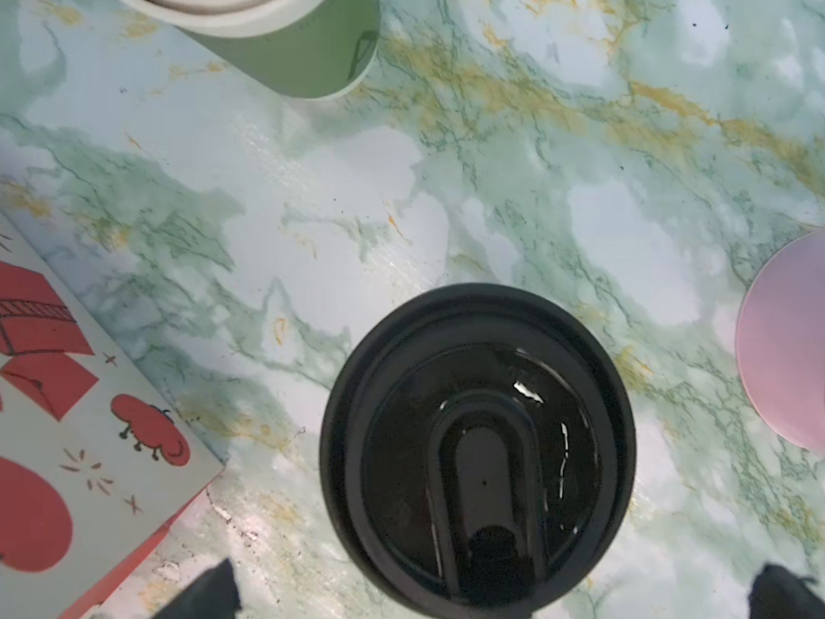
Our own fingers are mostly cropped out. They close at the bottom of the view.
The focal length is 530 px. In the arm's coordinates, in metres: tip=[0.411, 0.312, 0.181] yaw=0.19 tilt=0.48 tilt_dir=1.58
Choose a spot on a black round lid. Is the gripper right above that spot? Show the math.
Black round lid: pixel (477, 427)
Where the gripper would land: (464, 511)
Offset right in the picture ≈ 0.003 m
Offset up in the picture ≈ 0.020 m
Picture right, in the arm's axes = (cos(yaw), sin(yaw)) = (cos(0.19), sin(0.19)) = (0.982, 0.189)
Picture up, in the arm's axes = (-sin(yaw), cos(yaw)) = (-0.189, 0.982)
Move = offset right × picture right + offset up × picture up = 0.003 × (0.982, 0.189) + 0.020 × (-0.189, 0.982) = (-0.001, 0.020) m
New position = tip + move = (0.411, 0.312) + (-0.001, 0.020) = (0.410, 0.332) m
Length of the move = √((-0.001)² + 0.020²) = 0.02002 m
Lined up (within 0.02 m)? 0.02002 ≥ 0.02, so no
